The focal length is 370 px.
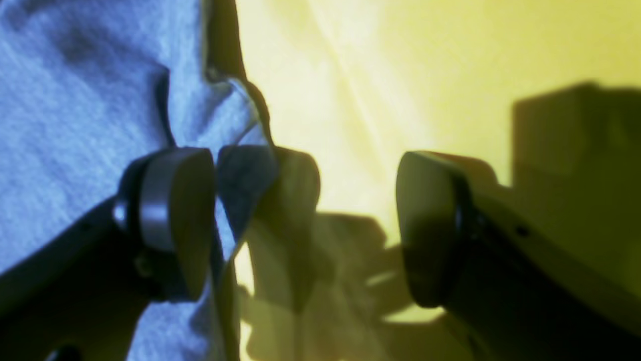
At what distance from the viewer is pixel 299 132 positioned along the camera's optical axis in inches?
5.29

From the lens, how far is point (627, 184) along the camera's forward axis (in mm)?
102

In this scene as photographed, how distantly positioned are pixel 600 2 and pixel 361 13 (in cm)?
7.0

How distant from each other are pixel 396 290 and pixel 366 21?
92 mm

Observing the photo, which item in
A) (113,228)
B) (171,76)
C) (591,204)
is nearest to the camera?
(113,228)

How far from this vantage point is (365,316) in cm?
12.0

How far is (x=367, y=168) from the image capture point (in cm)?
12.5

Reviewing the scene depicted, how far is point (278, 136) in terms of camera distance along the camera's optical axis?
0.137 m

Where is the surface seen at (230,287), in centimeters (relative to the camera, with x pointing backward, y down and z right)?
(-13.7, 4.1, -3.4)

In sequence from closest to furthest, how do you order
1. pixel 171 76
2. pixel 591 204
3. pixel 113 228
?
pixel 113 228 → pixel 591 204 → pixel 171 76

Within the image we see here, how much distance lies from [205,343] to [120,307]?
0.068 metres

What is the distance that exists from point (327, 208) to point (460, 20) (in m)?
0.075

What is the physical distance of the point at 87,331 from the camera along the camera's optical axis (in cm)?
6.5

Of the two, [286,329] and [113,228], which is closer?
[113,228]

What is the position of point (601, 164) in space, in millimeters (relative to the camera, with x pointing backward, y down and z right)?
(-105, -4, 77)

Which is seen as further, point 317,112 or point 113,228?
point 317,112

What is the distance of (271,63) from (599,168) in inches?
4.33

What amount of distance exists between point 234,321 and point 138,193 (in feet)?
0.259

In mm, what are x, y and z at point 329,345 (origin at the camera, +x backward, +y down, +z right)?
(-123, 56, 3)

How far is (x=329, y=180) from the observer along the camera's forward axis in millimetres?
129

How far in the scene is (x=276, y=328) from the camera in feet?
0.424

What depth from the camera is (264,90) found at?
0.460 ft

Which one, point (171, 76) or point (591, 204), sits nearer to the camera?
point (591, 204)
